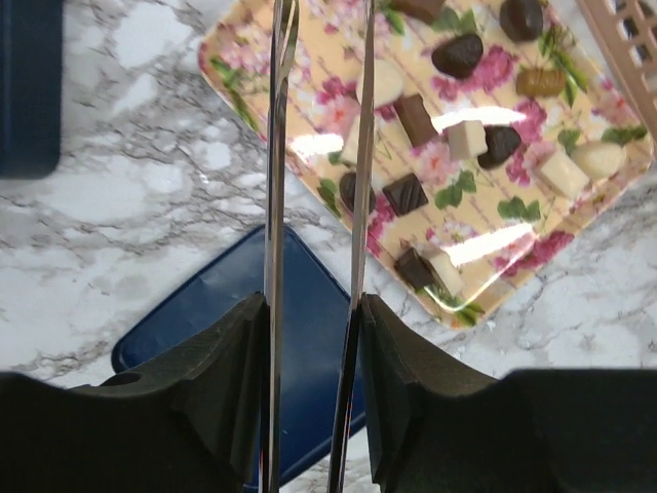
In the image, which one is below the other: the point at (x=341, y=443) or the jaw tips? the point at (x=341, y=443)
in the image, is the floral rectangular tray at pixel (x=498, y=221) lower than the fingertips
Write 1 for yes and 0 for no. 0
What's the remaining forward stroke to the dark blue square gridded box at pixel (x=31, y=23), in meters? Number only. 0.20
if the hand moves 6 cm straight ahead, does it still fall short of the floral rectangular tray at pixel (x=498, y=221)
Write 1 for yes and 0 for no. 1
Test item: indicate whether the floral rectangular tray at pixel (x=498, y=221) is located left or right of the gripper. right
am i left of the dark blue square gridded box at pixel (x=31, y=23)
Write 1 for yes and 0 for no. 0
